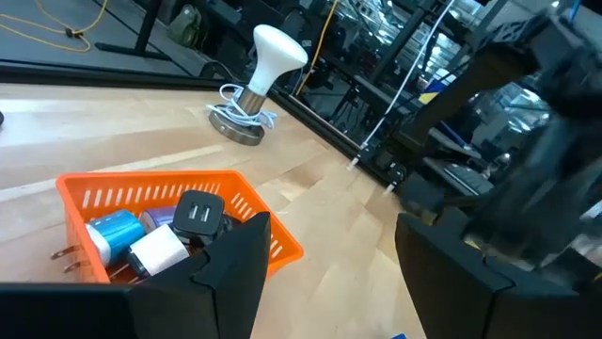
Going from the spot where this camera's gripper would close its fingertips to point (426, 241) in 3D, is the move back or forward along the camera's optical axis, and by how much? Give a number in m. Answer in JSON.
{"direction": "back", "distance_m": 0.027}

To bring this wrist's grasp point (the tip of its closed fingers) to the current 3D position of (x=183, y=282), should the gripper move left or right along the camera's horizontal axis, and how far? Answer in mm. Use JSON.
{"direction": "left", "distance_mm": 33}

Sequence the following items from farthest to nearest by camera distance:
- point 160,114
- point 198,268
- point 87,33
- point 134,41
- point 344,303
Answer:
point 134,41 > point 87,33 > point 160,114 > point 344,303 > point 198,268

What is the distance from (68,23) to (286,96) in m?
2.915

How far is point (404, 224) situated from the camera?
9.7 cm

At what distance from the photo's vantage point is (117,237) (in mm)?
210

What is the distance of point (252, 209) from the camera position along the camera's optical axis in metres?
0.299

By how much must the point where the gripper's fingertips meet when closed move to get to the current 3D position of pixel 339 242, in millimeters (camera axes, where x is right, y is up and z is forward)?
(40, -79, 319)

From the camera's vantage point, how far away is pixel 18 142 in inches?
10.42

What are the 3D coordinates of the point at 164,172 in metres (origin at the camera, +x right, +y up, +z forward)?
(-0.114, 0.000, 0.247)

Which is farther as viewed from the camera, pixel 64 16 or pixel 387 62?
pixel 64 16

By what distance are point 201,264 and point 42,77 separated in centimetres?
41.8

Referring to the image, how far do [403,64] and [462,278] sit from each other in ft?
4.416

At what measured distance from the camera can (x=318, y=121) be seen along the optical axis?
2.790 feet

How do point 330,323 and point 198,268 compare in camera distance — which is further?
point 330,323

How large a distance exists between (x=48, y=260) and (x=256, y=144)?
1.185ft

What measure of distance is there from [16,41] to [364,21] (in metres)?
2.870

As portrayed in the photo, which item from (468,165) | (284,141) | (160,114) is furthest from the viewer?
(468,165)

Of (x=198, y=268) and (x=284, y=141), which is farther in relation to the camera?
(x=284, y=141)

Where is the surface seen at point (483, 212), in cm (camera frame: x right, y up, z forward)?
(16.1, -3.5, 27.1)

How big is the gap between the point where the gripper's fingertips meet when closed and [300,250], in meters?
0.161

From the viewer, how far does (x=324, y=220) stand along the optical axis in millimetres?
457

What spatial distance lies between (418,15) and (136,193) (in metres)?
1.268

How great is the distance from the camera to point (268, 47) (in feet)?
1.479

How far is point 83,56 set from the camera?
2322mm

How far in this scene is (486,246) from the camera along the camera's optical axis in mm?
266

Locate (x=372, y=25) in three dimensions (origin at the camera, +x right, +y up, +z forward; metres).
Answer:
(0.716, 1.519, 3.136)
